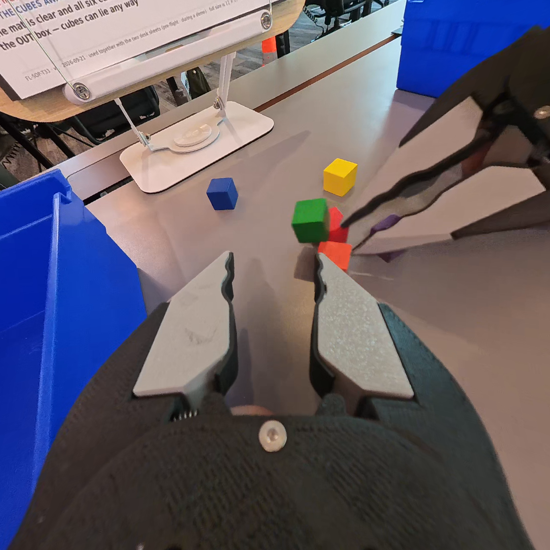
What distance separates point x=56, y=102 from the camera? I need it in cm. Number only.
20.8
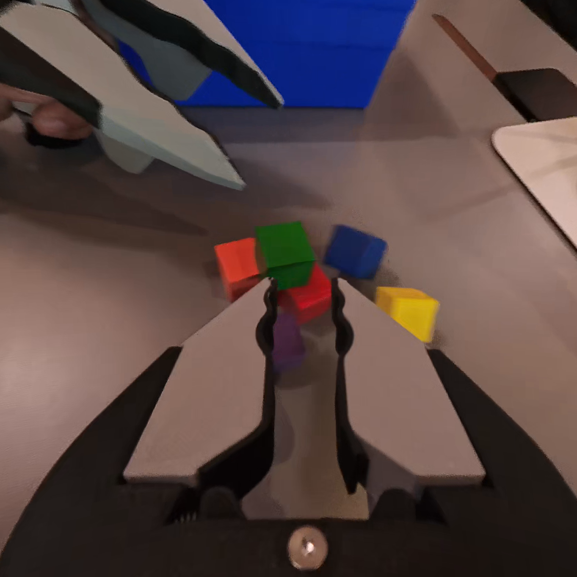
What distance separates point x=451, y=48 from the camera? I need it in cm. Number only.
40.1
